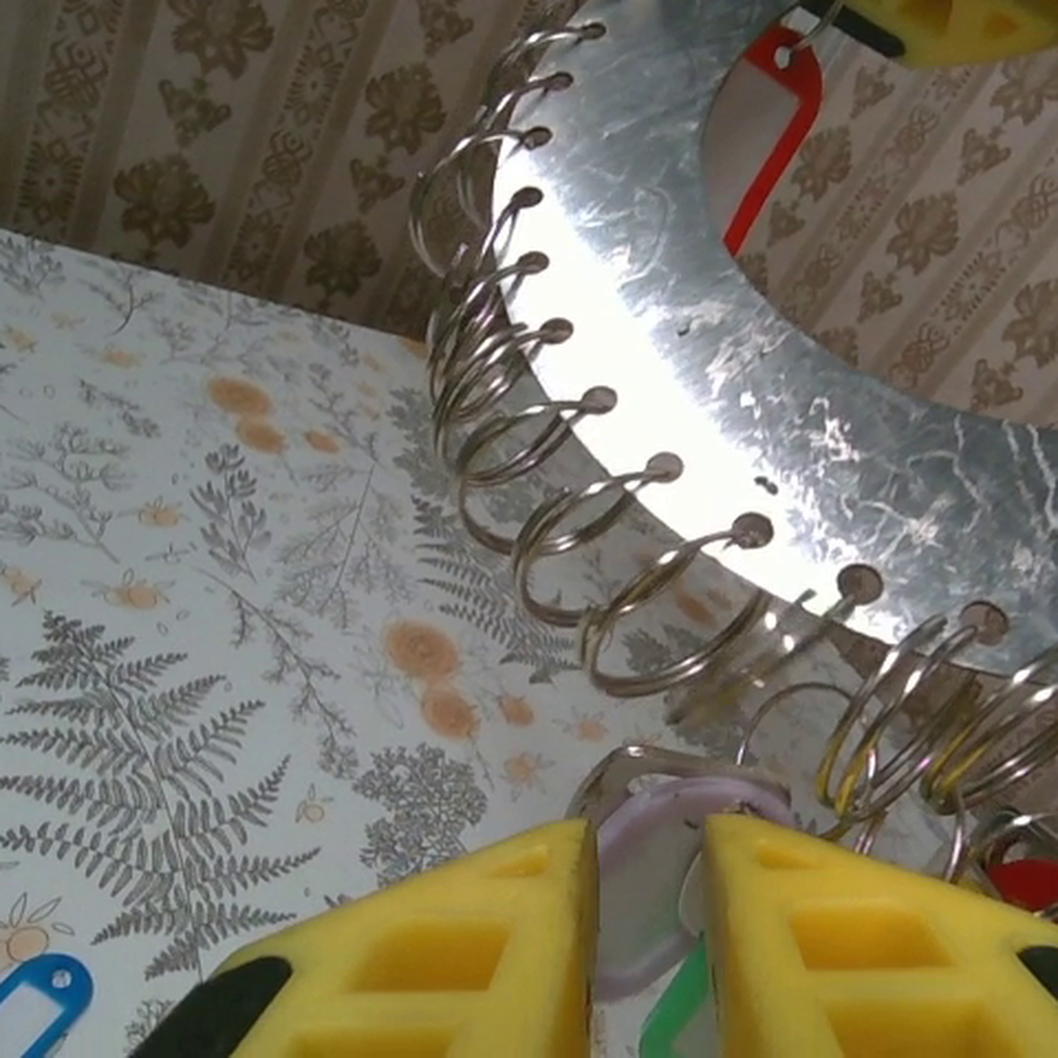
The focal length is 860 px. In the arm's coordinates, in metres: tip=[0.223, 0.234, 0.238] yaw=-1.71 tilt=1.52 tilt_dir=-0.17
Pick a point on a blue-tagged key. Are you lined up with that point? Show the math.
Blue-tagged key: pixel (18, 1015)
Going straight down, the gripper lands at: (652, 856)
Gap right in the picture ≈ -0.070 m
Gap up in the picture ≈ 0.081 m (measured in the arm's xy plane; from this camera angle, the point appears below the landing spot)
Picture right, in the arm's axes = (cos(yaw), sin(yaw)) = (cos(-1.71), sin(-1.71)) = (-0.139, -0.990)
Picture up, in the arm's axes = (-sin(yaw), cos(yaw)) = (0.990, -0.139)
Move = gap right × picture right + gap up × picture up = -0.070 × (-0.139, -0.990) + 0.081 × (0.990, -0.139) = (0.090, 0.058) m
Target = tip + move = (0.223, 0.234) + (0.090, 0.058) = (0.313, 0.292) m
Length of the move = √(0.090² + 0.058²) = 0.107 m
Lined up (within 0.02 m)? 0.107 ≥ 0.02, so no
